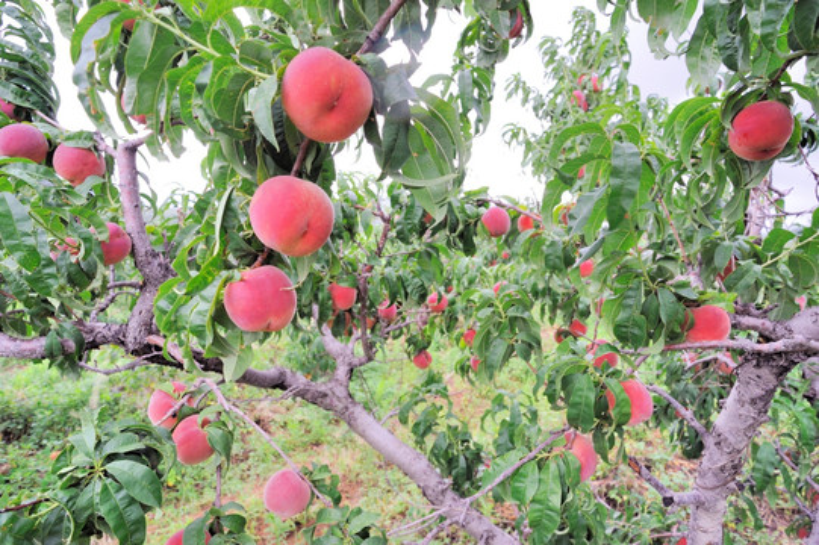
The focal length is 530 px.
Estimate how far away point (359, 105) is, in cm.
47.1
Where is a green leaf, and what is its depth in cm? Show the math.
Position in the image: (137, 482)
Endpoints: (111, 462), (161, 500)
Apparent size = sqrt((161 - 111)^2 + (500 - 462)^2) = 63 px
Real size ≈ 7.4 cm
Depth = focal length * real size / apparent size = 530 * 7.4 / 63 = 62.3 cm
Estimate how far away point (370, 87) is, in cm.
48.1
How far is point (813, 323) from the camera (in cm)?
88.5
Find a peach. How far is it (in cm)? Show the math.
Position in the image: (326, 94)
Endpoints: (297, 55), (353, 132)
Apparent size = sqrt((353 - 297)^2 + (132 - 55)^2) = 95 px
Real size ≈ 8.1 cm
Depth = focal length * real size / apparent size = 530 * 8.1 / 95 = 45.2 cm
